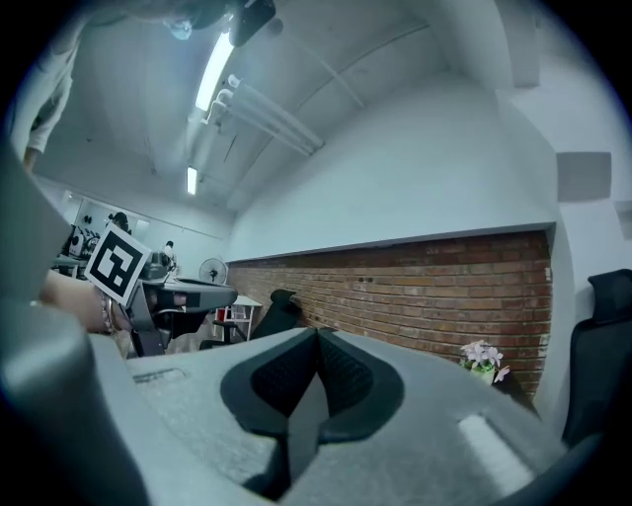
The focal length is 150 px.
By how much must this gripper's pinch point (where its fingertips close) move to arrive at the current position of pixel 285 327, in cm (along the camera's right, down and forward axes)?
(-25.6, 58.5, 106.8)

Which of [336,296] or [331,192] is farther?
[331,192]

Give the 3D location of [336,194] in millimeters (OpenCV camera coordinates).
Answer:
(172, -516, 1251)

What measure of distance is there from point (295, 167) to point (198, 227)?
359.0 cm

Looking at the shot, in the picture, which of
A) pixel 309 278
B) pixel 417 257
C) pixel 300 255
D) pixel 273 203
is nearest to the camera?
pixel 417 257

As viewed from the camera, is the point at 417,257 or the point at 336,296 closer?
the point at 417,257

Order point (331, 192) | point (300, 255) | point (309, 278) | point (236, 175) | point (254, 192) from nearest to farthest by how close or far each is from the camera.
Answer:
point (331, 192) → point (309, 278) → point (300, 255) → point (236, 175) → point (254, 192)

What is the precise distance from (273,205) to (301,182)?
73.1cm

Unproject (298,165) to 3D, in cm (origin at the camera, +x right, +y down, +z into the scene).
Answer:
(-26.9, -130.1, 202.2)

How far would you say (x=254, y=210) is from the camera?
3.080 m

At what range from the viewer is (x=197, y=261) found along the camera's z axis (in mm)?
3559

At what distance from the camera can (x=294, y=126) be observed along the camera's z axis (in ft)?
4.738

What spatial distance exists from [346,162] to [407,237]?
3.145 feet

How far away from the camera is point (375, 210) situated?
3.032 ft

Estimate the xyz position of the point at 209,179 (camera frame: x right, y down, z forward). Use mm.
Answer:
(-2527, -1737, 2861)

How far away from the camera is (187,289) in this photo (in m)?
0.141

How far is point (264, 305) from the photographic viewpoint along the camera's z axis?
1.943m

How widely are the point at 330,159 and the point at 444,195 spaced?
4.052ft

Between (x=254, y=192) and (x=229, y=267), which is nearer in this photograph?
(x=254, y=192)

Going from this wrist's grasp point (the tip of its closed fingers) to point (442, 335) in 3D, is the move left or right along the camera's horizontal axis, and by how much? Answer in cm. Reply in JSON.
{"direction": "right", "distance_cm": 66.0}

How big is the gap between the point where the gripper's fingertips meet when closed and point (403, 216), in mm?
879

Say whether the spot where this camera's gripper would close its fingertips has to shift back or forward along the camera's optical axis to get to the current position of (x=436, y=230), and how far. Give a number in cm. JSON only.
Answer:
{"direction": "forward", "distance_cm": 51.8}

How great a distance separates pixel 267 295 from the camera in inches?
76.91

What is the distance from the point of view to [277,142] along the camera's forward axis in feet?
6.563

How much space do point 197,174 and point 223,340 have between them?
130.75 inches

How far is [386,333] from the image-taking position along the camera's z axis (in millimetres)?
794

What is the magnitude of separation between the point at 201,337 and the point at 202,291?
280.2 centimetres
